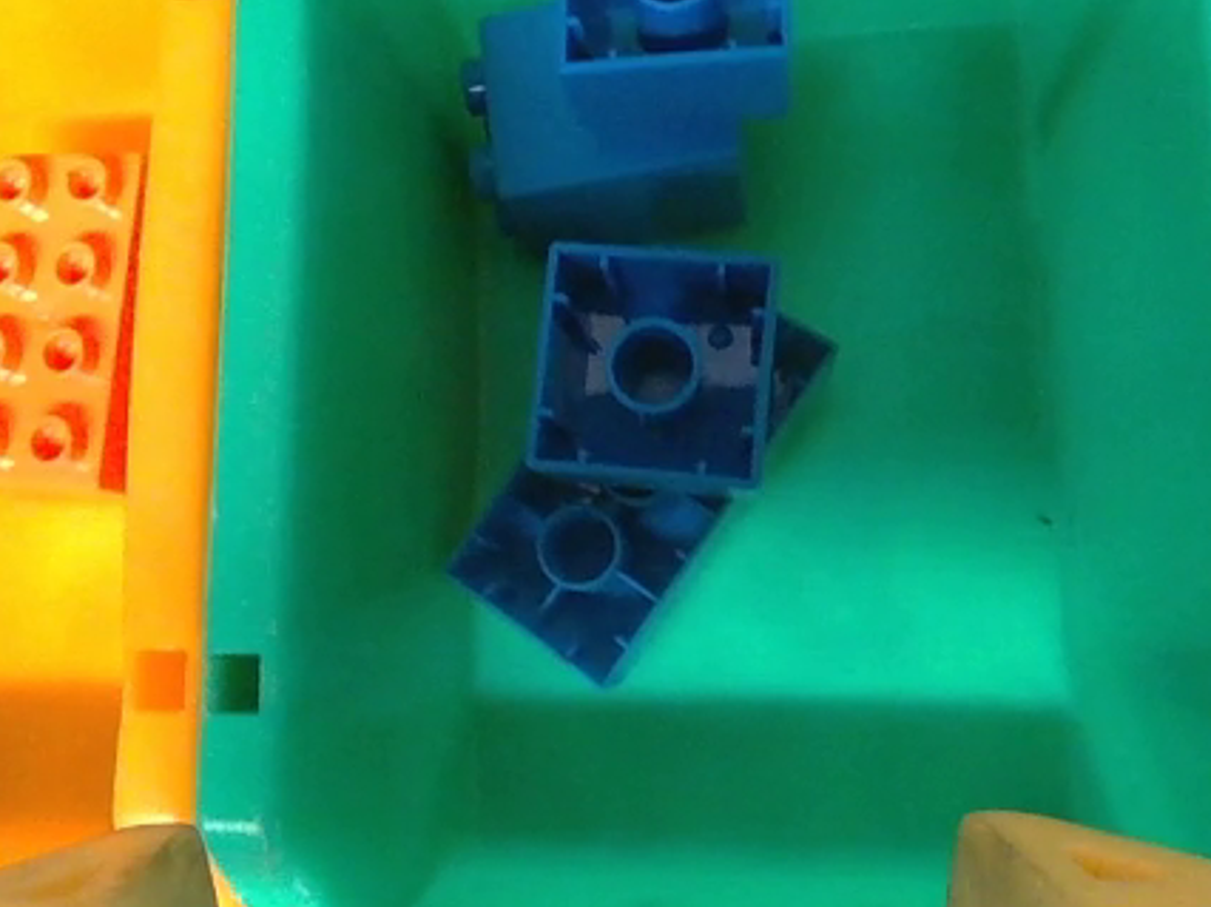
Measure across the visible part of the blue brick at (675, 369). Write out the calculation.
Real size ≈ 3.2 cm
Edges: (537, 354), (772, 380)
Size in pixels = √((772 − 537)² + (380 − 354)²) = 236 px
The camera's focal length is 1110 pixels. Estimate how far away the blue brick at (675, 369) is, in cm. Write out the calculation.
Distance from the camera = focal length × real size ÷ size in pixels = 1110 × 3.2 ÷ 236 = 15.1 cm
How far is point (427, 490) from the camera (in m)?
0.171
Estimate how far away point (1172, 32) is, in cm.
12.4
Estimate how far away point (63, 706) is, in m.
0.210
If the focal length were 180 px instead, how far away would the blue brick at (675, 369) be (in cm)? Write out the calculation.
Distance from the camera = focal length × real size ÷ size in pixels = 180 × 3.2 ÷ 236 = 2.4 cm
